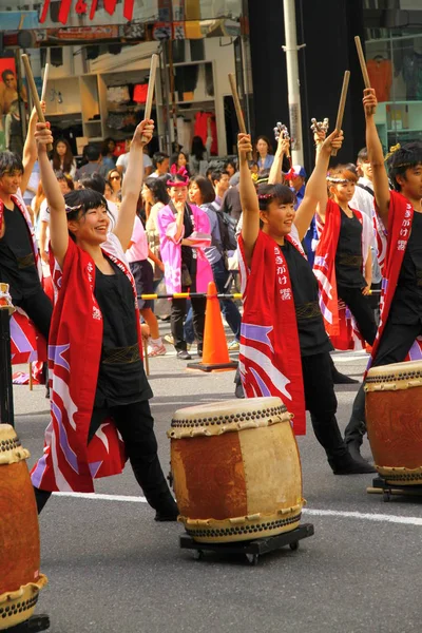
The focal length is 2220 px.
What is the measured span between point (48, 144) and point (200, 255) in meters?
12.9

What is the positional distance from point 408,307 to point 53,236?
8.18ft

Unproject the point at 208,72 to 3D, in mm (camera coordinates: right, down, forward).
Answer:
(-43, -3975, 36095)

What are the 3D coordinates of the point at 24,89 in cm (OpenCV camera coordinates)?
(-291, -355, 3465)

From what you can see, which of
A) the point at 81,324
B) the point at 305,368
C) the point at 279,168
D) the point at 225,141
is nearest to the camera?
the point at 81,324

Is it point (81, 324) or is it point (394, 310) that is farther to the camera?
point (394, 310)

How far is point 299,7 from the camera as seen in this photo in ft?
111

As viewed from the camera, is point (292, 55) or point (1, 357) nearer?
point (1, 357)

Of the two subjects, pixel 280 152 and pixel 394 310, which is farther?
pixel 280 152

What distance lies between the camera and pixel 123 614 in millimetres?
8312

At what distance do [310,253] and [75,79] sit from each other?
15.3 m

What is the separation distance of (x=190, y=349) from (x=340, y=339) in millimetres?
5389

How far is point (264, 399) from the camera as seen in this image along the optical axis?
9461 millimetres

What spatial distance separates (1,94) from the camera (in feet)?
113

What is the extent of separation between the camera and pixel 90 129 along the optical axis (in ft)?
121

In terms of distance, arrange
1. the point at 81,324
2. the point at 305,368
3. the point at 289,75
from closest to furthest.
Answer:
the point at 81,324, the point at 305,368, the point at 289,75

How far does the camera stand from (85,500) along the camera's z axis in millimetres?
11965

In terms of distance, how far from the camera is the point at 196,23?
114 feet

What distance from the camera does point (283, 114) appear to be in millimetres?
35346

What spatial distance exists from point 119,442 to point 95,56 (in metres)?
26.3

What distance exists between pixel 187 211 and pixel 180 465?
13.5m

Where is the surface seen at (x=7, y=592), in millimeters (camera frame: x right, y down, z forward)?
(-684, 930, 7475)

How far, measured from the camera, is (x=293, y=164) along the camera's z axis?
93.8 ft
